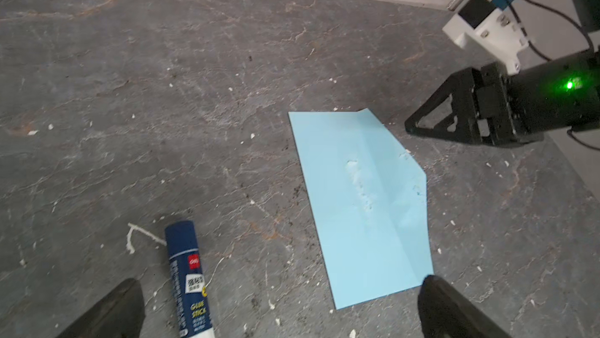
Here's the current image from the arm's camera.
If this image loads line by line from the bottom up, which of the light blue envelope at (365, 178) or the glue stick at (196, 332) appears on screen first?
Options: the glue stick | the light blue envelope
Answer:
the glue stick
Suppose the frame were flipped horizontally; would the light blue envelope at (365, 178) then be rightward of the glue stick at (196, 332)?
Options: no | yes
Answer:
no
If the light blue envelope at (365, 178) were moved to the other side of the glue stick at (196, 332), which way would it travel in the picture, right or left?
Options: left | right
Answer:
left
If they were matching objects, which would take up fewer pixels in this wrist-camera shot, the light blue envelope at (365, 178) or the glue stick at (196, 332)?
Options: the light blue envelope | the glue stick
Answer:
the light blue envelope
